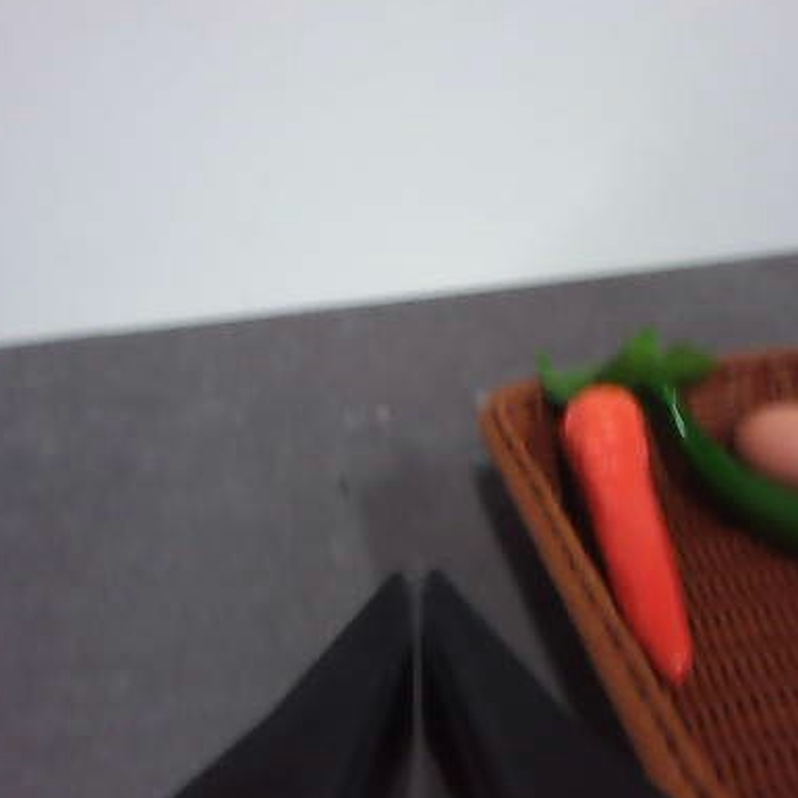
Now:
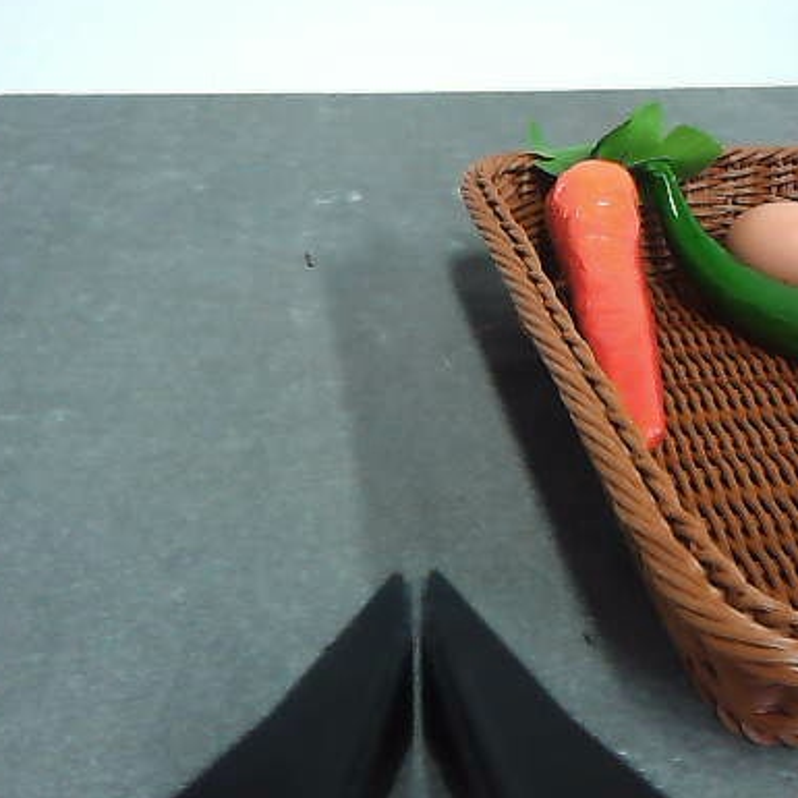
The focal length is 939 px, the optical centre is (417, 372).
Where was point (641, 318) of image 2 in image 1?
[657, 548]
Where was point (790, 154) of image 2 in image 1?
[784, 357]
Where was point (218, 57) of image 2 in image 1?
[248, 285]
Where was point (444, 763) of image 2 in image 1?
on the gripper
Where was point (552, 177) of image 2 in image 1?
[561, 405]
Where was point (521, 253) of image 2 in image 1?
[538, 491]
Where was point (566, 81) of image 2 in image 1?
[571, 271]
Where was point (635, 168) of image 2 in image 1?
[638, 387]
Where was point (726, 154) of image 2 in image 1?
[723, 362]
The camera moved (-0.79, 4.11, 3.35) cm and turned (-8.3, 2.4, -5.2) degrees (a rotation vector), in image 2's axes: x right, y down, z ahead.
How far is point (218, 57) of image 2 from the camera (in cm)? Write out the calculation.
Match in image 1: (248, 285)
Lens distortion: small
Corrected for the turn = (248, 285) rotated by (8.3, -2.4, 5.2) degrees = (217, 126)
Parallax in y = 126 - 57 = 69 px
Pixels from centre = 126 - 372 = -246 px
Depth = (focal length * move down - pixels from centre * move ahead) / parallax = (939 * 4.11 - (-246) * 3.35) / 69 = (3859.29 - (-824.1)) / 69 = 4683.39 / 69 = 67.9 cm
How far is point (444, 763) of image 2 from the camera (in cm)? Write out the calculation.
Match in image 1: it moves with the camera, so can't triangulate
Estimated depth: about 10.3 cm
